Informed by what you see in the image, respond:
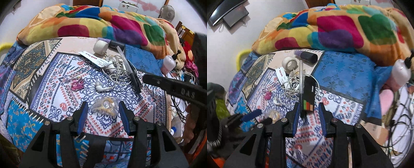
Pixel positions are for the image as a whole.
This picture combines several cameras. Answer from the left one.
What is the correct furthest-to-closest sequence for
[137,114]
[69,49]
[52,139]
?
[69,49] > [137,114] > [52,139]

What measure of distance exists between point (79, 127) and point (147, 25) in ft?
1.533

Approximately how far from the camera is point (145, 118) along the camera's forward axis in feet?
0.460

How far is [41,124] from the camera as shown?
0.344 feet

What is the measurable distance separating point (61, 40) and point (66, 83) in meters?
0.178

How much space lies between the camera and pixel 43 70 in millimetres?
160

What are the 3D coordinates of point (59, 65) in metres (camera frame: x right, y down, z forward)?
(-0.110, -0.045, 0.172)

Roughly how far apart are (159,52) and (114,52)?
26.1 centimetres

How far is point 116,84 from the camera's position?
0.553 ft

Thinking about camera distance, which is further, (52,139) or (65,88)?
(65,88)

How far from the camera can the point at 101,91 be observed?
0.157 metres

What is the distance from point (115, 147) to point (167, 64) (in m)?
0.380

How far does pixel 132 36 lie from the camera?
0.263 metres

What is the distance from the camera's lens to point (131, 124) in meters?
0.071

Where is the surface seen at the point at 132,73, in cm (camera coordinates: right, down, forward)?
(6.3, -2.2, 16.7)

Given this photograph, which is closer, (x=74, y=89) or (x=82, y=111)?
(x=82, y=111)

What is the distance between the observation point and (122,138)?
4.66 inches
